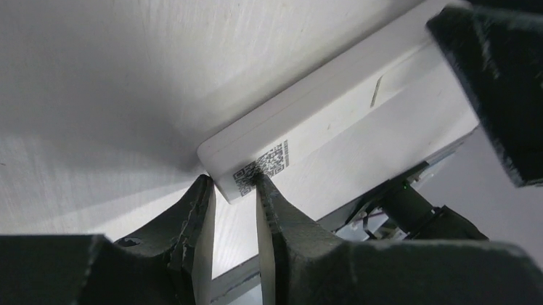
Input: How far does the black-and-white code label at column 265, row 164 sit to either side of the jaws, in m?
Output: Right 0.013 meters.
